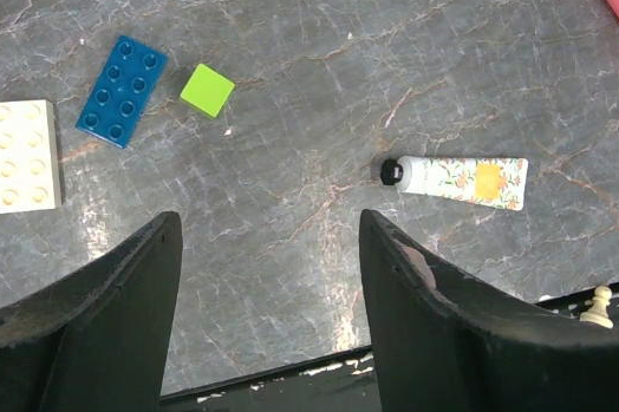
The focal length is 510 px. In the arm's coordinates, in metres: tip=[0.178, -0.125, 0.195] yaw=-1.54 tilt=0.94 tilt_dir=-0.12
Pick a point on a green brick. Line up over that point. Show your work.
Green brick: at (209, 86)
Where the gripper would land: (216, 200)
Error right in the picture ≈ -0.006 m
Error up in the picture ≈ 0.069 m
Picture right, in the arm's axes = (cos(yaw), sin(yaw)) = (cos(-1.54), sin(-1.54)) = (0.031, -1.000)
Picture up, in the arm's axes = (-sin(yaw), cos(yaw)) = (1.000, 0.031)
Move = error right · picture right + error up · picture up = -0.006 · (0.031, -1.000) + 0.069 · (1.000, 0.031) = (0.069, 0.008) m
New position = tip + move = (0.178, -0.125) + (0.069, 0.008) = (0.247, -0.117) m
Distance to move = √(0.069² + 0.008²) = 0.069 m
Lined up already (within 0.02 m)? 0.069 ≥ 0.02, so no
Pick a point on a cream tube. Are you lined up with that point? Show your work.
Cream tube: at (477, 181)
Where the gripper would land: (216, 200)
Error right in the picture ≈ 0.179 m
Error up in the picture ≈ 0.011 m
Picture right, in the arm's axes = (cos(yaw), sin(yaw)) = (cos(-1.54), sin(-1.54)) = (0.031, -1.000)
Picture up, in the arm's axes = (-sin(yaw), cos(yaw)) = (1.000, 0.031)
Move = error right · picture right + error up · picture up = 0.179 · (0.031, -1.000) + 0.011 · (1.000, 0.031) = (0.017, -0.179) m
New position = tip + move = (0.178, -0.125) + (0.017, -0.179) = (0.195, -0.304) m
Distance to move = √(0.017² + (-0.179)²) = 0.180 m
Lined up (within 0.02 m)? 0.180 ≥ 0.02, so no
